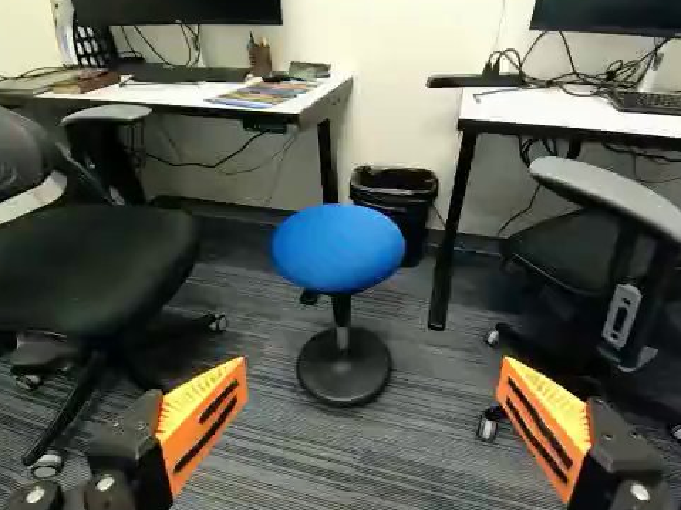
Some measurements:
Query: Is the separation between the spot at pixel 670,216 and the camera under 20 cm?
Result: No
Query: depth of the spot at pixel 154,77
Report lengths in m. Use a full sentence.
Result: Seen from the camera, the spot at pixel 154,77 lies at a depth of 1.427 m.
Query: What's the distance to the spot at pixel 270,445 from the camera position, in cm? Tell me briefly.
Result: The depth of the spot at pixel 270,445 is 96.2 cm.
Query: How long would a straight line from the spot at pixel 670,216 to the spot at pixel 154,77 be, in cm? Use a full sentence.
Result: The actual distance between the spot at pixel 670,216 and the spot at pixel 154,77 is close to 165.7 cm.
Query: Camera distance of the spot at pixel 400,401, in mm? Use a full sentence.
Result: Seen from the camera, the spot at pixel 400,401 lies at a depth of 1056 mm.
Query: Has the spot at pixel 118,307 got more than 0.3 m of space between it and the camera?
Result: Yes
